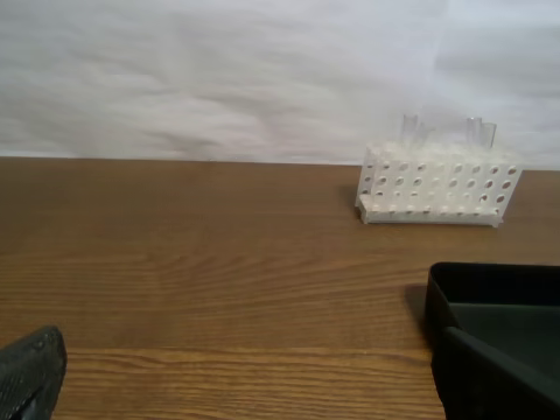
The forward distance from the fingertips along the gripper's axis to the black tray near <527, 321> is 0.204 metres.
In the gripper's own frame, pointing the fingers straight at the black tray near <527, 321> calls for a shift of 0.243 metres right and 0.167 metres down.
